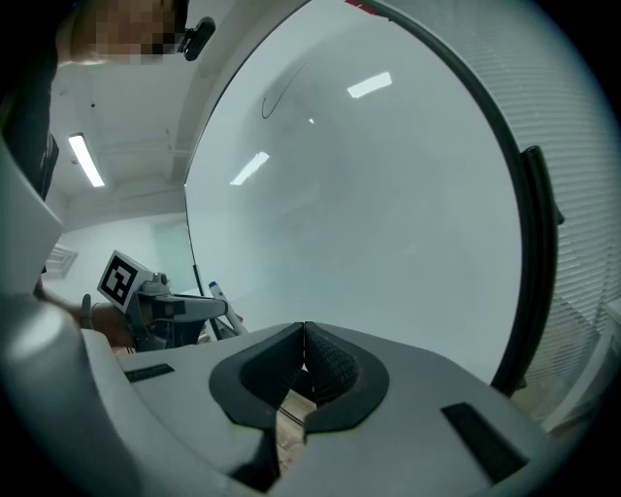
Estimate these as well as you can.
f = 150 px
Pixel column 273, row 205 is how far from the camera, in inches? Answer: Maybe 9.5 inches.
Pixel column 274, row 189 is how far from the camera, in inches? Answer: Maybe 9.3 inches.
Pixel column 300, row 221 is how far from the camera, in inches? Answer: Maybe 8.3 inches.
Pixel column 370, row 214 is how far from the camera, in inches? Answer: Maybe 5.9 inches.
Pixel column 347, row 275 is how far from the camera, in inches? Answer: Maybe 7.0 inches.
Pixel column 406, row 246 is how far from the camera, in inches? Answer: Maybe 5.2 inches.
